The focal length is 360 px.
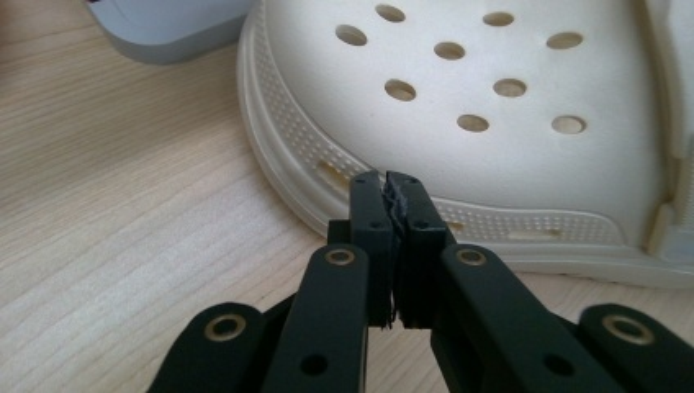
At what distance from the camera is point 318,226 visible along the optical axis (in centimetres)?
14.0

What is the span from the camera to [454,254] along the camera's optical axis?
0.237ft

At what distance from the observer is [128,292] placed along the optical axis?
0.414ft

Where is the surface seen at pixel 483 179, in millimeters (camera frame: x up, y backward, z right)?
(5, -99, 38)

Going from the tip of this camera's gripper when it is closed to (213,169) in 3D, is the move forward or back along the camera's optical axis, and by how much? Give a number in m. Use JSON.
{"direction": "forward", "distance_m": 0.036}

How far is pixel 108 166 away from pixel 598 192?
0.177m

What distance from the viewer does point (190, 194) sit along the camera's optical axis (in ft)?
0.466

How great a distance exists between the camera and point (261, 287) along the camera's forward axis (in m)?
0.137

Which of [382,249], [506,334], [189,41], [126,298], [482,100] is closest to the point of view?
[506,334]

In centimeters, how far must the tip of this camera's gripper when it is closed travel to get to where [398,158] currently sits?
1.7

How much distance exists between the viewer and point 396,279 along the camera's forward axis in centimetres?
8.2

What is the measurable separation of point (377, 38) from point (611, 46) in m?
0.079

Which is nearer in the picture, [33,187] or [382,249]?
[382,249]

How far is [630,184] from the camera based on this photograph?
0.377ft

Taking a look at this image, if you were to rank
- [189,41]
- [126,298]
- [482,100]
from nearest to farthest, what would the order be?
[482,100] < [126,298] < [189,41]

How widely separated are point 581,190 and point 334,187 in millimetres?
80

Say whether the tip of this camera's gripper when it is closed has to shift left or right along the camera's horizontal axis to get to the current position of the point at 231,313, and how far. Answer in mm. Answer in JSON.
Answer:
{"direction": "left", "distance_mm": 30}

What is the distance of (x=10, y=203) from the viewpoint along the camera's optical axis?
127mm

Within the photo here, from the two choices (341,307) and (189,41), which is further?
(189,41)

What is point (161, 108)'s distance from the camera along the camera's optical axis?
15.1cm

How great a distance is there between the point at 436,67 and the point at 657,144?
7.6 centimetres

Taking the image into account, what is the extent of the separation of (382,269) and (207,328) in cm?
3.7

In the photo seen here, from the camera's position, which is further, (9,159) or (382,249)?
(9,159)

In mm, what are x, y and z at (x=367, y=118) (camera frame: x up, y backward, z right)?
(22, -102, 6)

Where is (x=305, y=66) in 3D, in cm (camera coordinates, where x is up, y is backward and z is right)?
(4.1, -11.2, -1.3)

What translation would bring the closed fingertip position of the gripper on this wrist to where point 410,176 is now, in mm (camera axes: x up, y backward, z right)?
(8, 14, 7)
